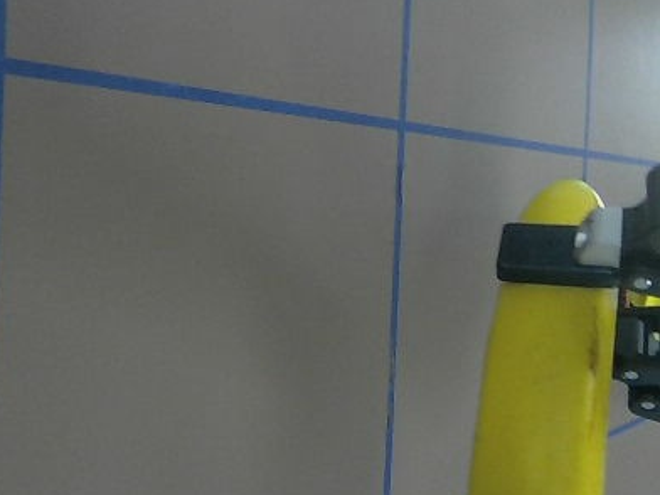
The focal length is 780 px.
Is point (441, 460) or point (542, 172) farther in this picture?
point (542, 172)

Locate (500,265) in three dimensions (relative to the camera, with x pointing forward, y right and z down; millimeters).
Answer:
(260, 56, 6)

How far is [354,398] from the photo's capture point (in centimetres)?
71.6

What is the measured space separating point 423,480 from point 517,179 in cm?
35.4

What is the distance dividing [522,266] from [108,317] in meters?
0.339

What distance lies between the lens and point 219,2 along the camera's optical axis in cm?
57.1

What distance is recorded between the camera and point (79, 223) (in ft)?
1.640

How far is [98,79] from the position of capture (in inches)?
19.75

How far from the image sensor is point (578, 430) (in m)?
0.235

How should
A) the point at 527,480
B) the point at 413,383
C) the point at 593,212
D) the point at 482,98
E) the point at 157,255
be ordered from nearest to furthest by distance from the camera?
the point at 527,480
the point at 593,212
the point at 157,255
the point at 413,383
the point at 482,98

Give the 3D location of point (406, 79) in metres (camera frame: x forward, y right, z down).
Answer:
(0.744, 0.073, -0.161)

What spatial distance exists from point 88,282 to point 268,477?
0.236 meters

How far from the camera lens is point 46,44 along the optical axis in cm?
47.4

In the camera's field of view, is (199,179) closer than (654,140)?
Yes

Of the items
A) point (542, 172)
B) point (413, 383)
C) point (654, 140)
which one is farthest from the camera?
point (654, 140)

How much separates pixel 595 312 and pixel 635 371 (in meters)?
0.039

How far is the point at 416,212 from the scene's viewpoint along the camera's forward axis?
0.768 metres

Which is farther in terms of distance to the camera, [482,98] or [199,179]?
[482,98]

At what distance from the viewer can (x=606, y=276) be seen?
249mm

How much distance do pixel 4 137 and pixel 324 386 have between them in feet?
1.140

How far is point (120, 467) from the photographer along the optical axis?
53.6cm

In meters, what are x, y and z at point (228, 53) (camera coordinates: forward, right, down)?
(0.580, -0.077, -0.146)

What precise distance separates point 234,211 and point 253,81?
102mm
